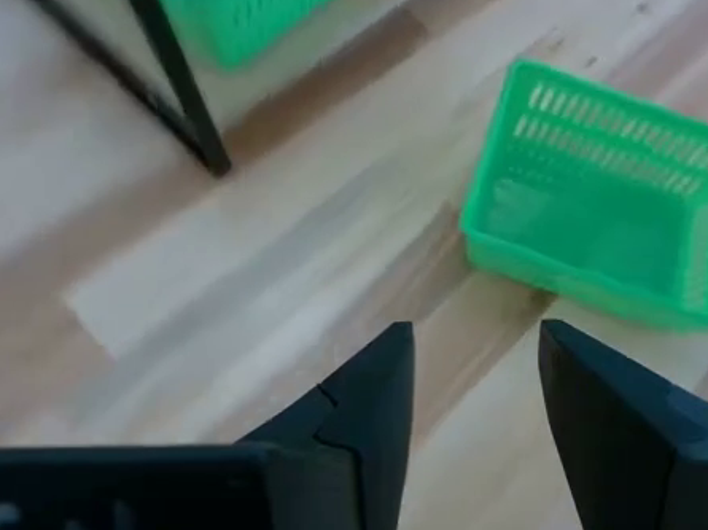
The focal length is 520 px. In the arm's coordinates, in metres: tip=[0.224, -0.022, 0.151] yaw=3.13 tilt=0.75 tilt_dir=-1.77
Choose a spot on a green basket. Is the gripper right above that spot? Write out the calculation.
Green basket: pixel (616, 215)
Spot straight below the gripper: (395, 412)
Error right in the picture ≈ 0.134 m
Error up in the picture ≈ 0.119 m
Picture right, in the arm's axes = (cos(yaw), sin(yaw)) = (cos(3.13), sin(3.13)) = (-1.000, 0.012)
Picture up, in the arm's axes = (-sin(yaw), cos(yaw)) = (-0.012, -1.000)
Move = error right · picture right + error up · picture up = 0.134 · (-1.000, 0.012) + 0.119 · (-0.012, -1.000) = (-0.135, -0.117) m
New position = tip + move = (0.224, -0.022) + (-0.135, -0.117) = (0.089, -0.139) m
Distance to move = √((-0.135)² + (-0.117)²) = 0.179 m
Lined up (within 0.02 m)? 0.179 ≥ 0.02, so no
